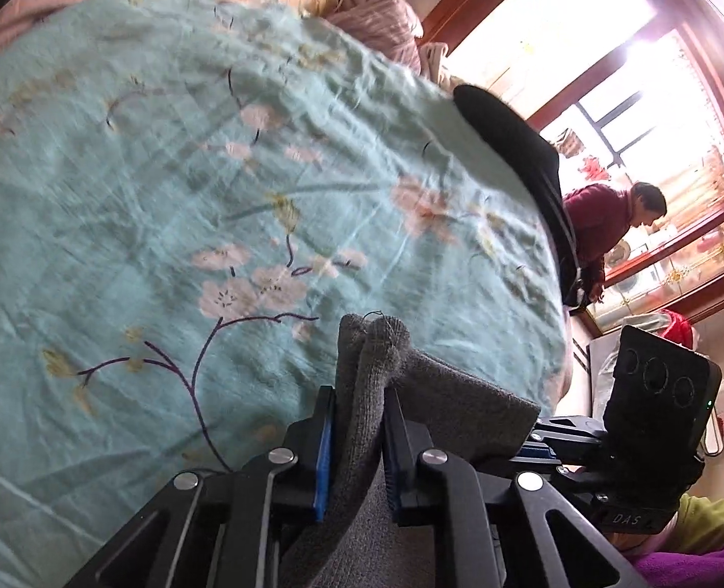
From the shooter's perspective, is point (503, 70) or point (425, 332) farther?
point (503, 70)

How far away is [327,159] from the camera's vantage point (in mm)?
203

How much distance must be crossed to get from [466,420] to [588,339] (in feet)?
9.914

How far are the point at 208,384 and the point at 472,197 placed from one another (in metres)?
0.260

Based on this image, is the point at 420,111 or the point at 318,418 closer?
the point at 318,418

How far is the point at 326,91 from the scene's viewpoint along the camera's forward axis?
0.234 m

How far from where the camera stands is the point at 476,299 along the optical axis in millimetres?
217

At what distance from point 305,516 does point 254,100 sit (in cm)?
24.5

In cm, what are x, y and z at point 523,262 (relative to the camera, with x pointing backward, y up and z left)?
(-27.3, 3.2, -15.6)

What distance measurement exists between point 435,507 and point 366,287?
0.129 m

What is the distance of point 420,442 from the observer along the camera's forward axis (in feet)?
0.282

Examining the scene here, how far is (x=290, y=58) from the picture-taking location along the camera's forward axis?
234 mm

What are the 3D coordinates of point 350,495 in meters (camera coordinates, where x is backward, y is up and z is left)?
(-0.088, -0.066, 0.004)

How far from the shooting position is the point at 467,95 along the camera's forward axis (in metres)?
0.354

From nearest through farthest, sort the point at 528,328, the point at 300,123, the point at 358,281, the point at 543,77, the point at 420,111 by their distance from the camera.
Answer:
the point at 358,281 → the point at 300,123 → the point at 528,328 → the point at 420,111 → the point at 543,77

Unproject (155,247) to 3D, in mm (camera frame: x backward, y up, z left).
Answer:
(-127, 24, 100)

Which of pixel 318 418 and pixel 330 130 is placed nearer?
pixel 318 418

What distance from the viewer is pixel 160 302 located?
120mm

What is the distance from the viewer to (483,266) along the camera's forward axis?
235mm

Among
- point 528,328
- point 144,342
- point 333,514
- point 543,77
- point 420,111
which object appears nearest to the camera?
point 333,514

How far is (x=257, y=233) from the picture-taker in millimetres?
157

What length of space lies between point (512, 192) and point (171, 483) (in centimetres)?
38.2
